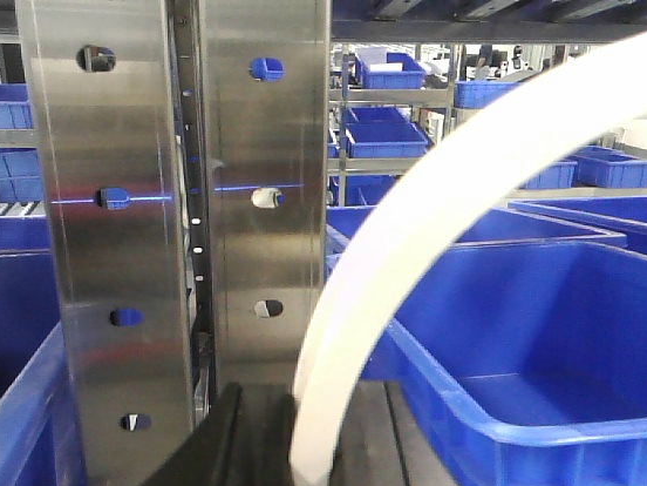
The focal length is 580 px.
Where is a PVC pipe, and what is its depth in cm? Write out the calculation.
Position in the image: (373, 271)
Opposite edges: (298, 407), (637, 35)
Span in the image = √((637 - 298)² + (407 - 35)²) = 503 px
Real span ≈ 7.7 cm
Distance = focal length × real span / span in the image = 580 × 7.7 / 503 = 8.9 cm
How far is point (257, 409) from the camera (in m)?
0.103
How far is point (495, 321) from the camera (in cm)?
67.5
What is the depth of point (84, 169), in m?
0.208
